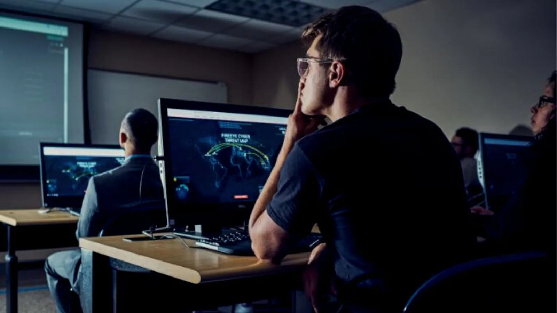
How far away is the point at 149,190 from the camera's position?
218cm

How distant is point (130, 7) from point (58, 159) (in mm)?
1875

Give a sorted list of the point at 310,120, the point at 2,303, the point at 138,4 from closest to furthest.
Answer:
the point at 310,120 < the point at 2,303 < the point at 138,4

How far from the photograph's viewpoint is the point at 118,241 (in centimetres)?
156

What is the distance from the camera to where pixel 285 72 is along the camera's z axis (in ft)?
18.9

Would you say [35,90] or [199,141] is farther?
[35,90]

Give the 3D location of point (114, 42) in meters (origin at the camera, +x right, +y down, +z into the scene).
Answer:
(-1.66, -1.15, 5.25)

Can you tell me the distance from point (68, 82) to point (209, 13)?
1461mm

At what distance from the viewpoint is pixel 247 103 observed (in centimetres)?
622

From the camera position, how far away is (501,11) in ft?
12.5

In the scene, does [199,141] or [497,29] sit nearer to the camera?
[199,141]

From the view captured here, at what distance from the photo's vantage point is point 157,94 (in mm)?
5555

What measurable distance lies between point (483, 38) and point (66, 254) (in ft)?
10.6

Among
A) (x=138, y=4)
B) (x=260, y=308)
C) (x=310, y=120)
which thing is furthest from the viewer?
(x=138, y=4)

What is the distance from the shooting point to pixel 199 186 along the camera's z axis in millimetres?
1587

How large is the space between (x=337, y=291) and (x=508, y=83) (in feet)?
10.5

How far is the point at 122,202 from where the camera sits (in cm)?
217

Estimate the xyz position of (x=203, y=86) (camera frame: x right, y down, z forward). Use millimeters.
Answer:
(-844, -793, 5840)

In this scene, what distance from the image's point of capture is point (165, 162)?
5.04 ft

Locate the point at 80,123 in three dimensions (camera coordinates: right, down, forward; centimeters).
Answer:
(-185, -30, 486)

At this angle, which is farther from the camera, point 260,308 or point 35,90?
point 35,90

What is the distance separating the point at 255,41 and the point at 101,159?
2.89m

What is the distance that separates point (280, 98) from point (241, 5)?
5.04 feet
